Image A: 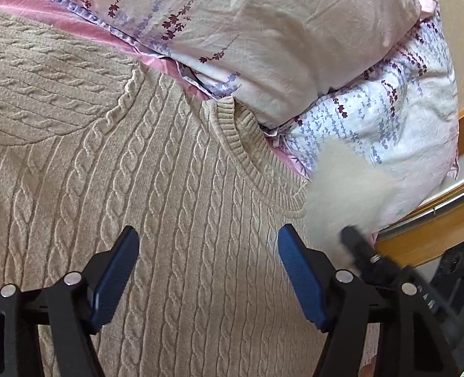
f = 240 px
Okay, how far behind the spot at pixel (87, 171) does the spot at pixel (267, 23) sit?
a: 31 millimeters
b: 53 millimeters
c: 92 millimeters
b: 53 millimeters
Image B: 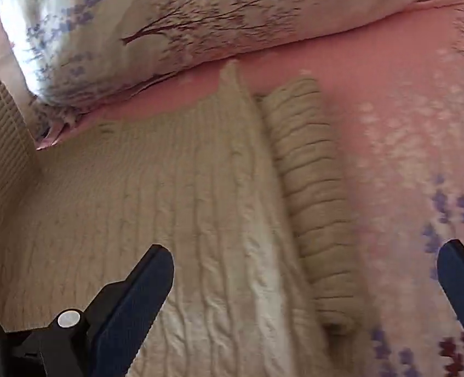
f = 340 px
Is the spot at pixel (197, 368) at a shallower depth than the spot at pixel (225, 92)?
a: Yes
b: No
a: Yes
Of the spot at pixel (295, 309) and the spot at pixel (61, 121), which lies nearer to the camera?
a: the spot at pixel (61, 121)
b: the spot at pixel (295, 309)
b: the spot at pixel (295, 309)
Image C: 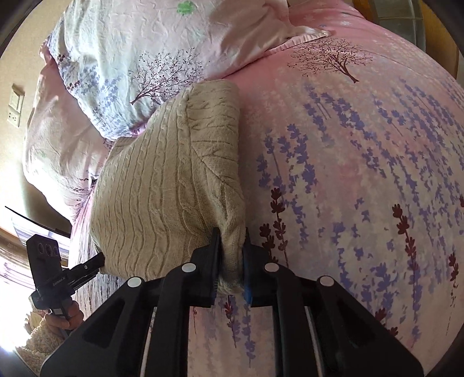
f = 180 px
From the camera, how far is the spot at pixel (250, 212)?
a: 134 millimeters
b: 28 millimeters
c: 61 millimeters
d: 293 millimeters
a: 134 millimeters
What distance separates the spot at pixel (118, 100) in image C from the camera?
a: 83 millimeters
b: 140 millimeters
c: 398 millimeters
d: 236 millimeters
d: 236 millimeters
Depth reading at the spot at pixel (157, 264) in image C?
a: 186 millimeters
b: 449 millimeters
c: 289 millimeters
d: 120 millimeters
d: 120 millimeters
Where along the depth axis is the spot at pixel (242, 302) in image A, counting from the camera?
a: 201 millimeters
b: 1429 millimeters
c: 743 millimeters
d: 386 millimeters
a: 201 millimeters
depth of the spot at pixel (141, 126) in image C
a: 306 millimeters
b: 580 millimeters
a: 306 millimeters
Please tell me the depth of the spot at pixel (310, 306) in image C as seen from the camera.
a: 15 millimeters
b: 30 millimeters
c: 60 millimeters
c: 60 millimeters
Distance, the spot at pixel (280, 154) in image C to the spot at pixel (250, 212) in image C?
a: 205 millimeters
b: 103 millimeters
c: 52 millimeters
c: 52 millimeters
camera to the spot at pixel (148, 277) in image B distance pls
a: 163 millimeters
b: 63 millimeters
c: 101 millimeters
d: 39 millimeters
c: 101 millimeters
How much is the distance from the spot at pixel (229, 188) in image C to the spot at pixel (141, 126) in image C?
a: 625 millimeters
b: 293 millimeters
b: 293 millimeters
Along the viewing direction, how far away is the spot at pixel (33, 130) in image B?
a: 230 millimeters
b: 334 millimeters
b: 334 millimeters
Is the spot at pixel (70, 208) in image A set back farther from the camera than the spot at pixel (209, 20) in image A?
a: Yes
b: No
b: No
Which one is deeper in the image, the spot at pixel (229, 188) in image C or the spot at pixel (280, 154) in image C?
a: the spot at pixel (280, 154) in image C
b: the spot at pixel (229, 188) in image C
a: the spot at pixel (280, 154) in image C
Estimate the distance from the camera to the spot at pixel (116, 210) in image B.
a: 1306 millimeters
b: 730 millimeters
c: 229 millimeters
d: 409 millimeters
c: 229 millimeters
